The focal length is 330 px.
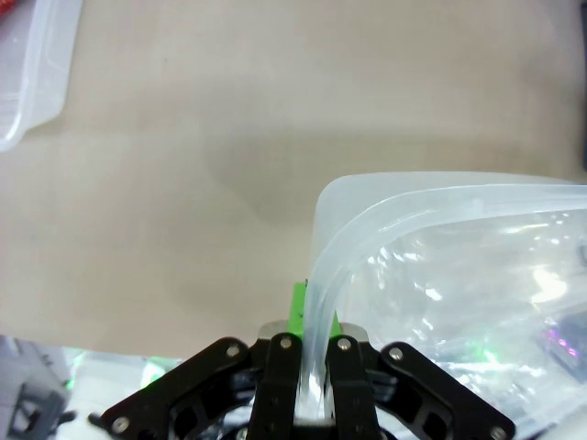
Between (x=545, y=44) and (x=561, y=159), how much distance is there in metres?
0.17

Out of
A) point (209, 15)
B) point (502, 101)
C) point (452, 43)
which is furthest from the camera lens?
point (502, 101)

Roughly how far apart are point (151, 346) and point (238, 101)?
0.30 m

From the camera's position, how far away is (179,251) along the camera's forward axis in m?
0.33

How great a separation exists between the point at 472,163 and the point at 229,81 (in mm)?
279

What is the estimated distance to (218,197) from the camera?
12.49 inches

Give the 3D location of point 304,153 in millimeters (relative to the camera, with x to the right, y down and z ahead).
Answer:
(10, -68, 314)

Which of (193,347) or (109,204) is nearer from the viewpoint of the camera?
(109,204)

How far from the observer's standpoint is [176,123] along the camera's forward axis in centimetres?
28.7

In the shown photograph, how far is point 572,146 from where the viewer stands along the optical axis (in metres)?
0.36

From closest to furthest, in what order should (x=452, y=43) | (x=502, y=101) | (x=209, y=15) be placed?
(x=209, y=15) < (x=452, y=43) < (x=502, y=101)

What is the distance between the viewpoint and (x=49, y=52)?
237 mm

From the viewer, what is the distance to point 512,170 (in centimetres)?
35.4

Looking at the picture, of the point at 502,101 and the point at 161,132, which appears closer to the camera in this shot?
the point at 161,132

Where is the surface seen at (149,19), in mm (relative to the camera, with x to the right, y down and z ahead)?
(-134, -191, 249)

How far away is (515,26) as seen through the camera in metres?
0.29

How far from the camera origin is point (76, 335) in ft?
1.14

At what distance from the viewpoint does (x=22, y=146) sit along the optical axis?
26.4 cm

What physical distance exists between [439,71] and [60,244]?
452mm

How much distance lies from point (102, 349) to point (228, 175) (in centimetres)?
28.4

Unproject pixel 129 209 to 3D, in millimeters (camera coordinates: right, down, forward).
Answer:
(-165, -15, 308)

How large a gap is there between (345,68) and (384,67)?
0.135 feet
